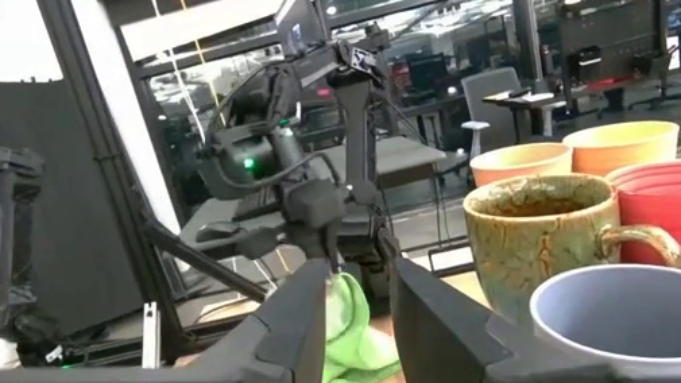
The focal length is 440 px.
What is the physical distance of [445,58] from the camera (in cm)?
385.0

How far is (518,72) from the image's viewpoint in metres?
3.814

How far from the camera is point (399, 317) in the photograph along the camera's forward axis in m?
0.095

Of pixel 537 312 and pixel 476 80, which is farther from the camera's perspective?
pixel 476 80

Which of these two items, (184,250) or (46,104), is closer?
(184,250)

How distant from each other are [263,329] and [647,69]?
2779 mm

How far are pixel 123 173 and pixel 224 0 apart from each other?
3.292 m

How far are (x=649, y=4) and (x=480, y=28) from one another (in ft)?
5.404

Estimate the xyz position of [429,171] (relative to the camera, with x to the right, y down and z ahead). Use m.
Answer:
(0.252, -0.055, 1.266)

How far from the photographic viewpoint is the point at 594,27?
7.353 ft

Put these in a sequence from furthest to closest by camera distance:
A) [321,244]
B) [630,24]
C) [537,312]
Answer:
[630,24], [321,244], [537,312]

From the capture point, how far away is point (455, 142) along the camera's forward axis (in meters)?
3.987

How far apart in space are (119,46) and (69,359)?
3.468 metres

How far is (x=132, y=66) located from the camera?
144.61 inches

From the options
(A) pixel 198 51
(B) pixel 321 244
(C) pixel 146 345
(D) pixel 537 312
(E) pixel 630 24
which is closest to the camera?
(D) pixel 537 312

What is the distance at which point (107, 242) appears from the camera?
320.7 cm

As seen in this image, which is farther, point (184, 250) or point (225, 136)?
point (184, 250)

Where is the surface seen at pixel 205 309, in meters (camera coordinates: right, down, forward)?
(-0.285, 0.249, 0.903)

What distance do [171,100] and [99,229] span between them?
50.01 inches

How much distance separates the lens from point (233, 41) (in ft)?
11.976

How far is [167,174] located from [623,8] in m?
3.446

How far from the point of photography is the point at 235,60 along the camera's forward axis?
368.2cm

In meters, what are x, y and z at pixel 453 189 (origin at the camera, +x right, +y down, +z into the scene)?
(0.983, -0.016, 3.872)
